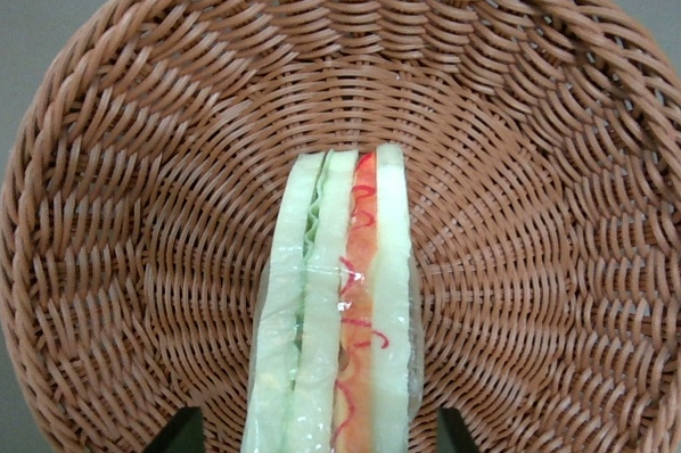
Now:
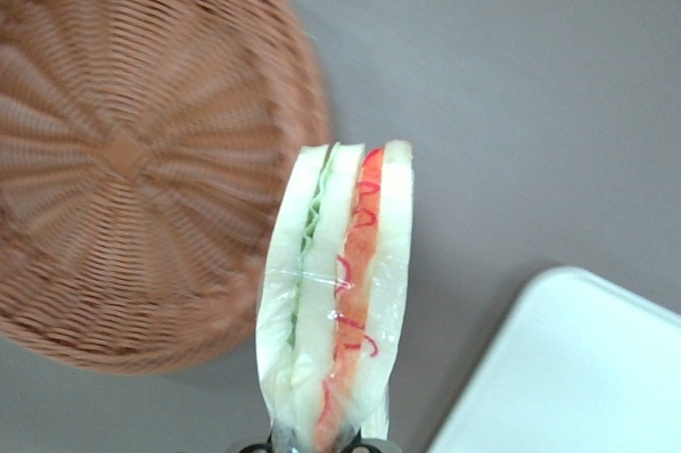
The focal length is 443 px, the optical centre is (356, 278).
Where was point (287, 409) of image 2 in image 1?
moved
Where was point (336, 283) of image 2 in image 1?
moved
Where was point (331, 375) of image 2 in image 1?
moved
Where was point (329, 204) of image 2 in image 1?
moved
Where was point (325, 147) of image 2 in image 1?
moved
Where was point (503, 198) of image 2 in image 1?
out of view
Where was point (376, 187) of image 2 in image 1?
moved
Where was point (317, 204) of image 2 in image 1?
moved
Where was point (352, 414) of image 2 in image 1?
moved
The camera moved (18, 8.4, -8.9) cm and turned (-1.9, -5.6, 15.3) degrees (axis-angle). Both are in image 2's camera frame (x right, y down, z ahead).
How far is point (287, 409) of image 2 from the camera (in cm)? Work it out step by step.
Same point in image 1: it moved, so can't triangulate
Depth: about 12.9 cm
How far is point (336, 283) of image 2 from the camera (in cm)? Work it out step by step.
Same point in image 1: it moved, so can't triangulate
Depth: about 13.9 cm
